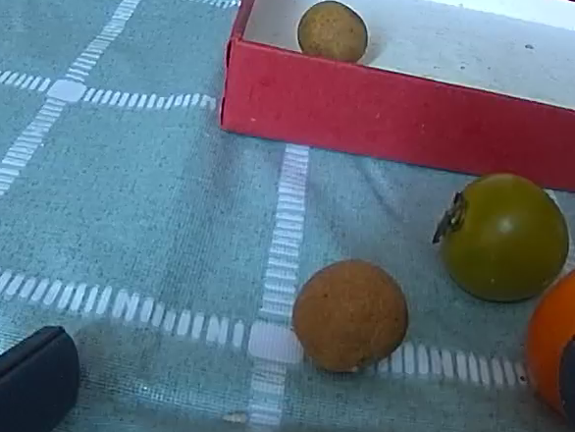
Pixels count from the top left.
1. Compared to 10 millimeters, is the small brown fruit near column 347, row 317 wider?
yes
2. So how far away from us is the small brown fruit near column 347, row 317 in this picture?
161 millimeters
3. Give the depth of the red box relative to the camera.
345 millimeters
4. distance from camera to the green fruit near column 499, row 237?
188 millimeters
